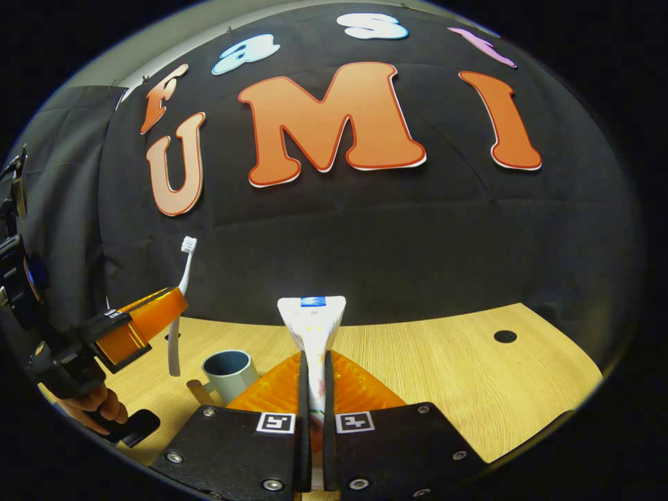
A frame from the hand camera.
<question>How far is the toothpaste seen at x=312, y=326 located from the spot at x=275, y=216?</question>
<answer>0.360m</answer>
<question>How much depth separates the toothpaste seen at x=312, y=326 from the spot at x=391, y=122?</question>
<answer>0.199m</answer>
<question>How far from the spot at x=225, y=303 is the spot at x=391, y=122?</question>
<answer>0.638m</answer>
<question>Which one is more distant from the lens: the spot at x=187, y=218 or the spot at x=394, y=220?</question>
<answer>The spot at x=187, y=218</answer>
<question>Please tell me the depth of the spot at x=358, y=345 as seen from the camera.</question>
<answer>0.412m</answer>
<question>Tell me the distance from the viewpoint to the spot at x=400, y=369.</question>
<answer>0.314m</answer>
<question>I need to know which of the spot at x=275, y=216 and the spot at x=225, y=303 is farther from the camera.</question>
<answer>The spot at x=225, y=303</answer>
